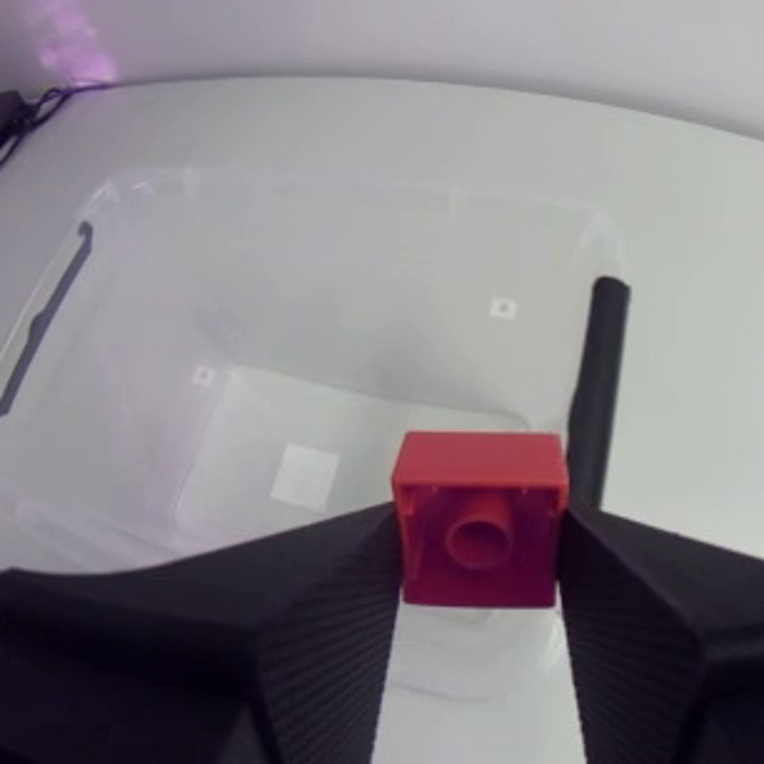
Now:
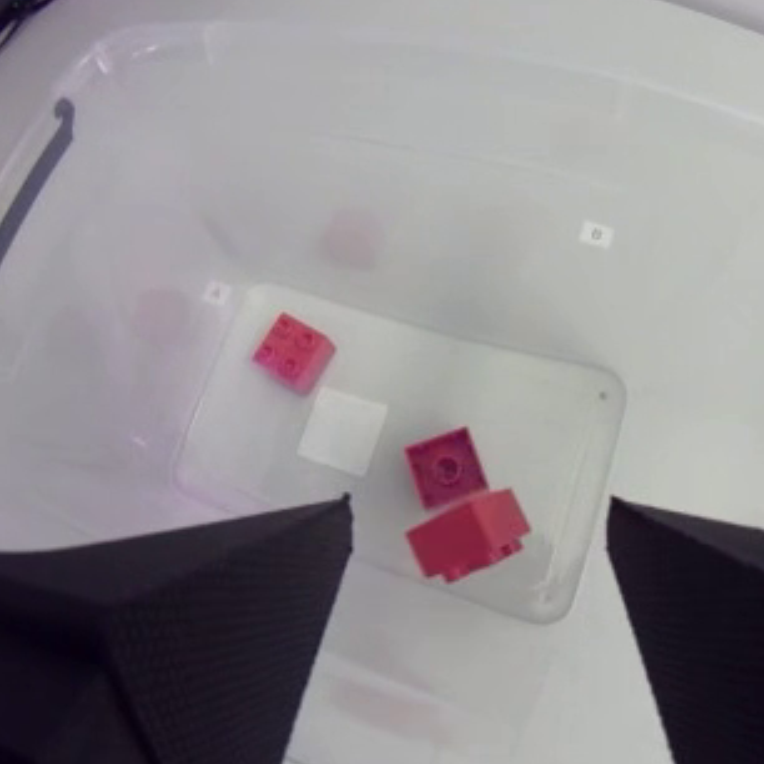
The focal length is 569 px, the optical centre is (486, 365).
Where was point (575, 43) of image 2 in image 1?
[490, 148]
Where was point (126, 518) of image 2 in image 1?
[134, 556]
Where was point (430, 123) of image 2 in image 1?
[340, 235]
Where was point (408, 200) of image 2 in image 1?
[336, 292]
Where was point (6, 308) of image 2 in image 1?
[27, 391]
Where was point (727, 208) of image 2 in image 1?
[549, 271]
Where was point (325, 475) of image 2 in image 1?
[293, 512]
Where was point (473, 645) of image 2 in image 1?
[416, 644]
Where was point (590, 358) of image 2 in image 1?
[501, 408]
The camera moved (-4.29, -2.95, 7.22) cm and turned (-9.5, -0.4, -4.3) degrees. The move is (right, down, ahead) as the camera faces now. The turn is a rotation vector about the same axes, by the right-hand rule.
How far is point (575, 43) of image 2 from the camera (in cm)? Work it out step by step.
Match in image 1: (490, 148)
Lens distortion: too large to triangulate
Estimated depth ≈ 38.0 cm
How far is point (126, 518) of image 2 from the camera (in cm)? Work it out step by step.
Match in image 1: (134, 556)
Lens distortion: too large to triangulate
Estimated depth ≈ 27.8 cm
